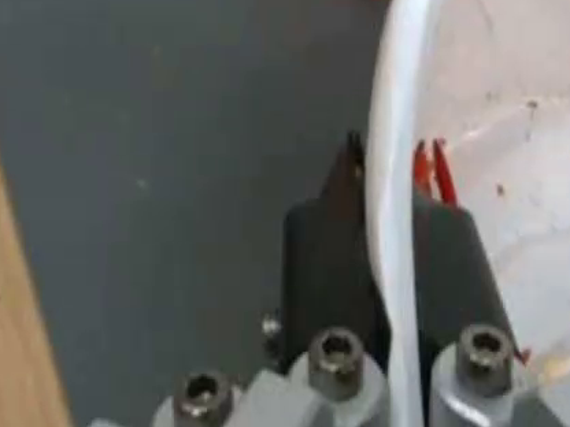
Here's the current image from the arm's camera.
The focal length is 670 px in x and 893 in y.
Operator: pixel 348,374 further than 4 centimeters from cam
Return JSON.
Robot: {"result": true}
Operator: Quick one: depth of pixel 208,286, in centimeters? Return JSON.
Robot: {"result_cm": 26.8}
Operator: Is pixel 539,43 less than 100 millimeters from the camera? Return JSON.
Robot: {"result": false}
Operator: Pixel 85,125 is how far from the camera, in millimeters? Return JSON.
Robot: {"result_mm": 263}
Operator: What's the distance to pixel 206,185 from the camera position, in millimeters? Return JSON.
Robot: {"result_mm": 280}
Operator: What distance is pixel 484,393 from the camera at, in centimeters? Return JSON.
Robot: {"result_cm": 9.2}
